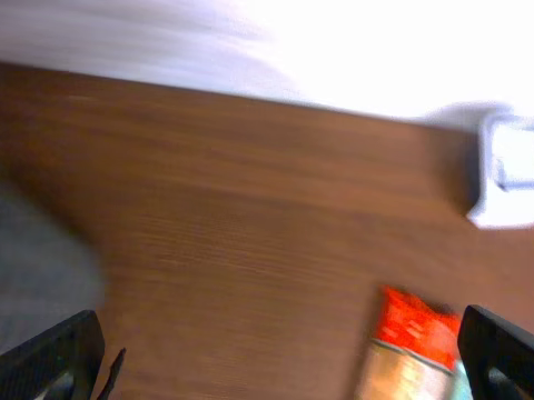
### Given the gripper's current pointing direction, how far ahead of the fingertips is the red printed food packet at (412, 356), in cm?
20.8 cm

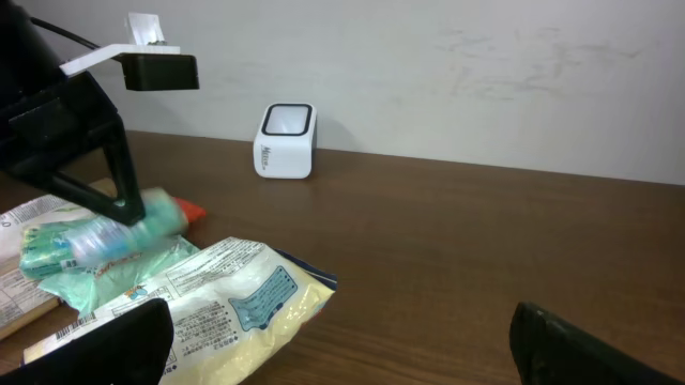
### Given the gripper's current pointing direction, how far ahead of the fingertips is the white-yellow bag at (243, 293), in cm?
16.1 cm

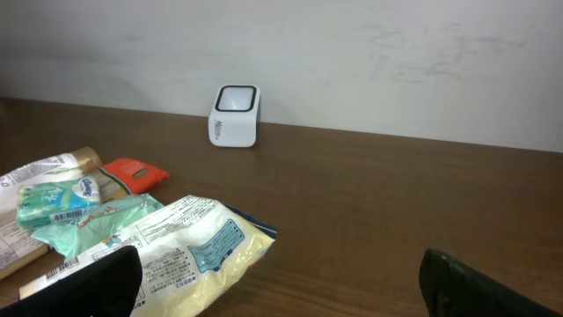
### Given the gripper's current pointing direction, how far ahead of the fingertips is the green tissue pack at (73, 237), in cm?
15.6 cm

